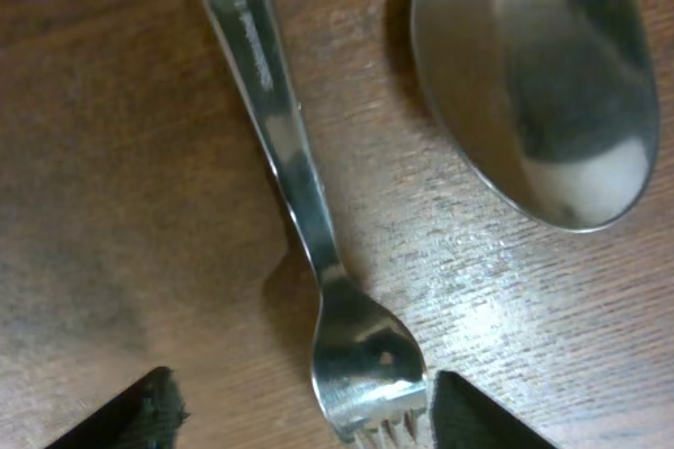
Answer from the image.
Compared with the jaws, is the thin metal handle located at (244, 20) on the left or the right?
left
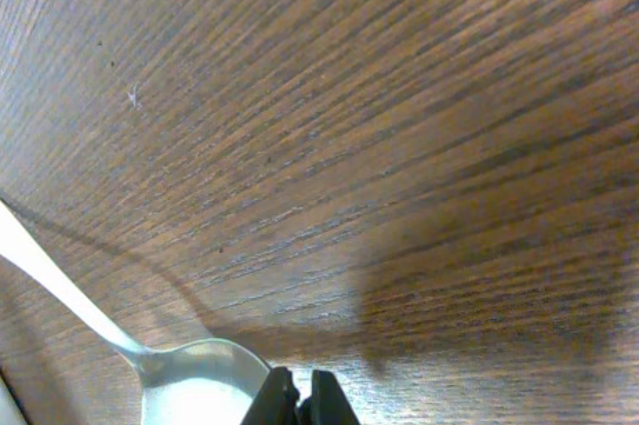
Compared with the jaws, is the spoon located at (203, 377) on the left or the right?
left
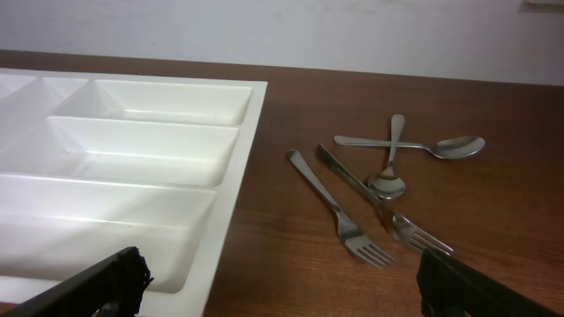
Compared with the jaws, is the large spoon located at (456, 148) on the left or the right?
right
